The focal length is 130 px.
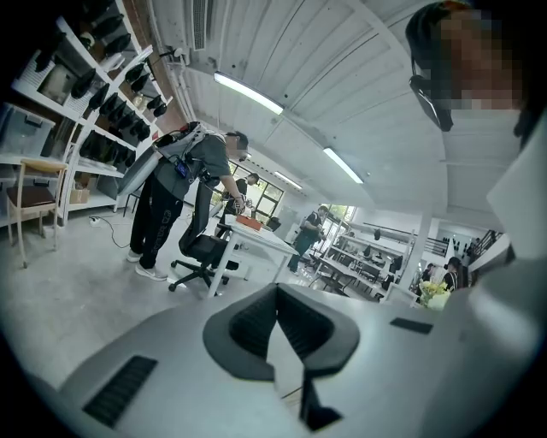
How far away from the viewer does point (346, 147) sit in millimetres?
2164

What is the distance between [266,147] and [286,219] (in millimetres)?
2874

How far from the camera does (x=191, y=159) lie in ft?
2.667

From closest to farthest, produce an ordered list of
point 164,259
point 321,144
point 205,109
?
point 164,259 < point 321,144 < point 205,109

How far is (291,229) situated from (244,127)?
4065 mm

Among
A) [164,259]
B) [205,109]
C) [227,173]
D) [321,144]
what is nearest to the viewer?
[227,173]

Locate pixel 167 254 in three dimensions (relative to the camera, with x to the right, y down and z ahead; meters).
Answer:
(-1.290, 0.434, 1.281)

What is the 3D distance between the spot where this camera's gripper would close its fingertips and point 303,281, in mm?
2985

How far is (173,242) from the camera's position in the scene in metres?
1.617

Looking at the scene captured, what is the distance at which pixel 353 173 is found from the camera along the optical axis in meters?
2.289

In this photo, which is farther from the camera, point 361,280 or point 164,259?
point 361,280

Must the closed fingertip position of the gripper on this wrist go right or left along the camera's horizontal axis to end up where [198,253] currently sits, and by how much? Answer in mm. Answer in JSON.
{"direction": "left", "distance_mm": 619}

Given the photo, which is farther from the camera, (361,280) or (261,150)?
(261,150)

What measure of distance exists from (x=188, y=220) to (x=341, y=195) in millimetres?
4957

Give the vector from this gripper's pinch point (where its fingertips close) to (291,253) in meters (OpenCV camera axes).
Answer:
(0.147, 0.242, 0.954)

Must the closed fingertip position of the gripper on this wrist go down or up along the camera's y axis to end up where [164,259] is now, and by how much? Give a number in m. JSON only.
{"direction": "down", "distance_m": 0.410}

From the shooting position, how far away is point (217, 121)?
2.897 metres

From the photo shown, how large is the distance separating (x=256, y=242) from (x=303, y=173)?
3811mm

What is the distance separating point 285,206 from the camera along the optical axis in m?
5.148

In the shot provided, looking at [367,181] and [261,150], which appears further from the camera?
[261,150]

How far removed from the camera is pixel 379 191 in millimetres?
2809

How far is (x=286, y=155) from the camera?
3563 millimetres

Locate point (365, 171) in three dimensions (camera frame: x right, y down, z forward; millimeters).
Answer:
(2130, -1094, 2483)

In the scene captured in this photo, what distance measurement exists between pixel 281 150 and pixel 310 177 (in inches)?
56.29

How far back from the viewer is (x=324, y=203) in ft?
16.664

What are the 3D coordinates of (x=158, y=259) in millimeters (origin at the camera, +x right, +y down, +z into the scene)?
(-1252, 447, 1100)

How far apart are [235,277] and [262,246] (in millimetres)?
987
